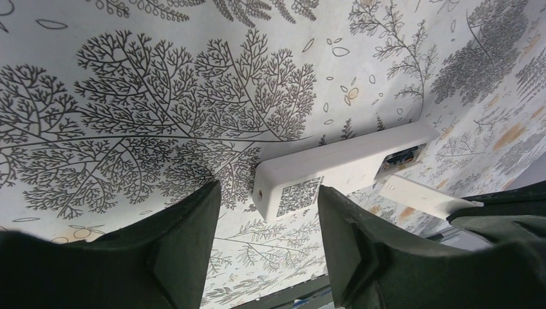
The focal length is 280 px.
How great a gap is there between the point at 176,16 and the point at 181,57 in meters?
0.01

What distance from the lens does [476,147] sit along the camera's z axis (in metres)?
0.35

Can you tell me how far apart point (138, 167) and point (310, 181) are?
0.09 meters

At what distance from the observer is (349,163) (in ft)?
0.55

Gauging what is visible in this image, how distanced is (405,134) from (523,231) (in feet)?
0.32

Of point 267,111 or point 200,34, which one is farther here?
point 267,111

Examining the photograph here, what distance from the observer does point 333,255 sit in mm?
116

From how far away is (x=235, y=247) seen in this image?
207 mm

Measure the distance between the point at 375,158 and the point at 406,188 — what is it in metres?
0.04

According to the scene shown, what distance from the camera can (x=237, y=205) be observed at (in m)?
0.17

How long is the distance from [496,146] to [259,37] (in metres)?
0.43

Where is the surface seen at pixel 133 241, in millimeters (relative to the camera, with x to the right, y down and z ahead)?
(-38, 23, 74)

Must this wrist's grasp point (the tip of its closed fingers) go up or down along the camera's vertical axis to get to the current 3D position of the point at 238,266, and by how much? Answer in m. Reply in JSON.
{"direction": "down", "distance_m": 0.072}

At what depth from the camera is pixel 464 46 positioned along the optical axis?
0.19m

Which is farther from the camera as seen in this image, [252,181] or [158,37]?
[252,181]

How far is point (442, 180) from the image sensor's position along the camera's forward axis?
362mm

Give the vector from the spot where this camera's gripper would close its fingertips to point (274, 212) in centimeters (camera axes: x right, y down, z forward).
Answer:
(0.2, 1.3, 1.0)

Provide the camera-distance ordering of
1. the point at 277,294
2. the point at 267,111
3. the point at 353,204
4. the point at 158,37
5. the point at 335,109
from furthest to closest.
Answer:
1. the point at 277,294
2. the point at 335,109
3. the point at 267,111
4. the point at 353,204
5. the point at 158,37

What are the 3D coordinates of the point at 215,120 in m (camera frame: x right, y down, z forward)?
(-0.027, -0.017, 0.125)

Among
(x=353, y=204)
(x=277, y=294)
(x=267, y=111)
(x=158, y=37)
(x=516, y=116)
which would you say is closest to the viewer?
(x=158, y=37)

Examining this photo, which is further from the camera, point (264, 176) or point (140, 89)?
point (264, 176)

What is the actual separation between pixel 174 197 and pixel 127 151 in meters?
0.04

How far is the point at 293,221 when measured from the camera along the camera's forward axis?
0.740ft

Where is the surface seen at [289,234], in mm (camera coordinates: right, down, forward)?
(13, 66, 238)

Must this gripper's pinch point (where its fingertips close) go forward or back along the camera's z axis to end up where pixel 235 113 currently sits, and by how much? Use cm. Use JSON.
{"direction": "back", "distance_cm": 2.1}

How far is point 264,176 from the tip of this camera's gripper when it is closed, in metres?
0.009

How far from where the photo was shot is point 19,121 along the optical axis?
88 millimetres
